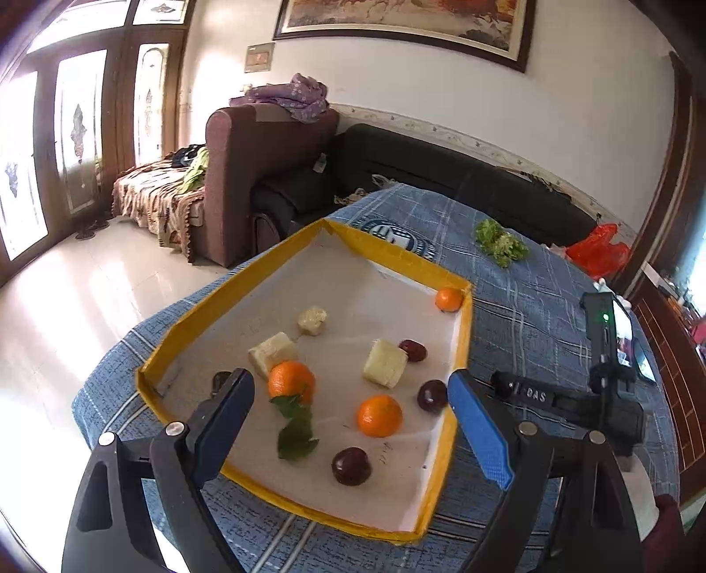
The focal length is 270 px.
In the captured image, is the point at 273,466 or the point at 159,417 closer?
the point at 159,417

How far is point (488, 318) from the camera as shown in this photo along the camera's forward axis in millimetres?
355

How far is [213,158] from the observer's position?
3.497ft

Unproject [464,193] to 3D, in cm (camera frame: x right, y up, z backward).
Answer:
(64.5, 59.0, -138.6)

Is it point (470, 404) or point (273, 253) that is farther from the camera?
point (273, 253)

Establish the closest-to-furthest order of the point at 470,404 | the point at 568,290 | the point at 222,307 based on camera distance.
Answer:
the point at 470,404 → the point at 222,307 → the point at 568,290

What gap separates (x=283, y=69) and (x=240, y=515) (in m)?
2.503

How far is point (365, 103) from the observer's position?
1555 mm

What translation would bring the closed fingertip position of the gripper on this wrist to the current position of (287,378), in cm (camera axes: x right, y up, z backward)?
(-4.6, -2.5, -5.7)

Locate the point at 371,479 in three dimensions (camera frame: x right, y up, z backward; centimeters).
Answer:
(1.5, -13.7, -16.9)

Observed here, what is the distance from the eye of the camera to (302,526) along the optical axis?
129 millimetres

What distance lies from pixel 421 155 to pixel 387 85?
24.13 inches

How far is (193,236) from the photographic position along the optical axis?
1432 millimetres

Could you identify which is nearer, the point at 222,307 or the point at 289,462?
the point at 289,462

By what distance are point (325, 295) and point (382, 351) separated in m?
0.114

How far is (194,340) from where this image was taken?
0.212 meters

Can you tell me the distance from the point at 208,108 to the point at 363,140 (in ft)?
6.229

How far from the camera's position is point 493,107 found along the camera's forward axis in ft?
4.003

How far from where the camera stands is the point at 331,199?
150.3 cm

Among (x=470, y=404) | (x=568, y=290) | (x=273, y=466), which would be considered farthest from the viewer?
(x=568, y=290)

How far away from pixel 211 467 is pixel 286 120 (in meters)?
1.533

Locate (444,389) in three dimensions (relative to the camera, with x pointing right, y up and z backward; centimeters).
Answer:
(8.1, -8.1, -21.9)

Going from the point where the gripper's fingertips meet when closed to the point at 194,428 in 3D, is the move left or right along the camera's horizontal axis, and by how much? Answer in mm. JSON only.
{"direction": "left", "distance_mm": 49}

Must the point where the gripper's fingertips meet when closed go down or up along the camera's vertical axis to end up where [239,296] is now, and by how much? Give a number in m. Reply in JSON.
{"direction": "up", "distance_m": 0.035}

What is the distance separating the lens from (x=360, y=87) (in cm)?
149.3

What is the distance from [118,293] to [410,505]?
177.3cm

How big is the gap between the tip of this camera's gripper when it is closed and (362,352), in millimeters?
136
